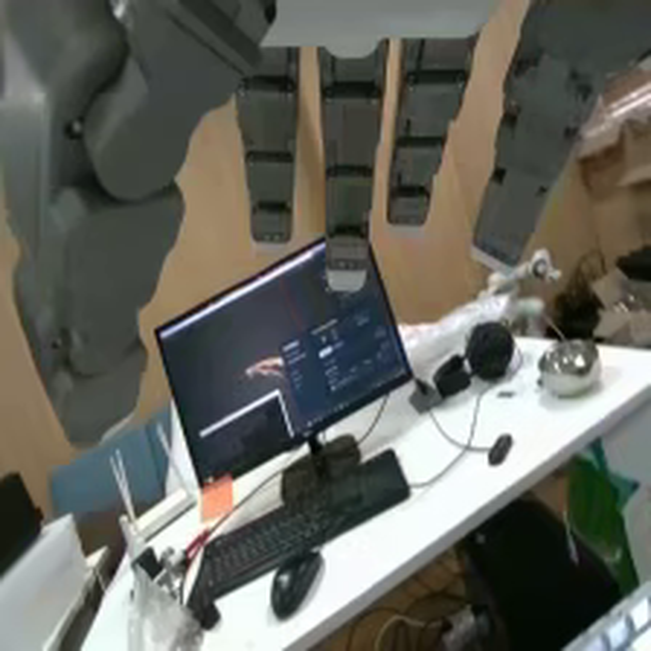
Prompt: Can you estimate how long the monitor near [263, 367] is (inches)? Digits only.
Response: 21.2

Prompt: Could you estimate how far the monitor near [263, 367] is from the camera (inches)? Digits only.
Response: 37.7

